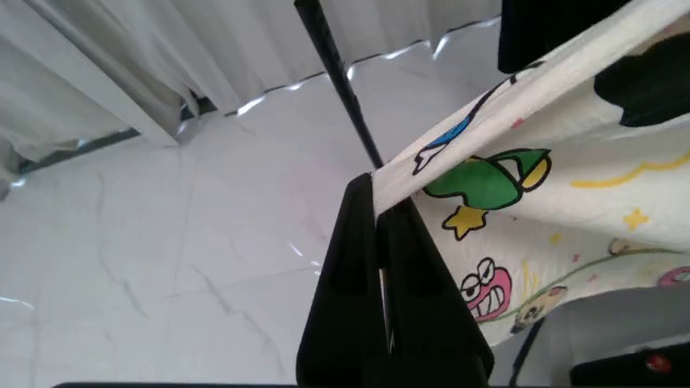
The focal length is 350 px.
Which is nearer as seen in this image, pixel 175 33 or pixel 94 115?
pixel 175 33

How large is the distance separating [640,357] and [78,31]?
1.76 m

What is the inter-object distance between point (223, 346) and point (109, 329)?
1.608 ft

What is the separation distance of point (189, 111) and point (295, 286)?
1.07 m

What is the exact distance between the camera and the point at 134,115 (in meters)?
1.47

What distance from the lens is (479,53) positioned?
4.537ft

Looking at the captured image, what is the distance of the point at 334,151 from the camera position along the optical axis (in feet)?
4.42

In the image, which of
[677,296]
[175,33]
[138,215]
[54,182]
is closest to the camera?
[677,296]

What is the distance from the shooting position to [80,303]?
1342mm

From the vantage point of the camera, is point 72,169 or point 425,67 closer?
point 425,67

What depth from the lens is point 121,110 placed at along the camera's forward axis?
144.1cm

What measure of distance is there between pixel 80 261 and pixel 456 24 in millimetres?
1817

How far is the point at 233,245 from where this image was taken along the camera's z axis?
126.7 centimetres

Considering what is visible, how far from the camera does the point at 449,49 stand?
1.43 metres

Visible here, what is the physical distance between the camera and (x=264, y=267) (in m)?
1.18

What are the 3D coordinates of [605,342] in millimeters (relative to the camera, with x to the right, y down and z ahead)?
(467, 257, 614)

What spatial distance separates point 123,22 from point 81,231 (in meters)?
0.92

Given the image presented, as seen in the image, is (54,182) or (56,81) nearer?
(56,81)

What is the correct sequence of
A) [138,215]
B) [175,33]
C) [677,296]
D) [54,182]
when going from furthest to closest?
1. [54,182]
2. [138,215]
3. [175,33]
4. [677,296]

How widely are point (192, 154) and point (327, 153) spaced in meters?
0.65

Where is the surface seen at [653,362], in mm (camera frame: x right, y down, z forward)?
(516, 274, 574)

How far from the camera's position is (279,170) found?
1.38m

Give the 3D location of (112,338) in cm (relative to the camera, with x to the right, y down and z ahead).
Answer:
(-80.1, 49.6, 121.3)
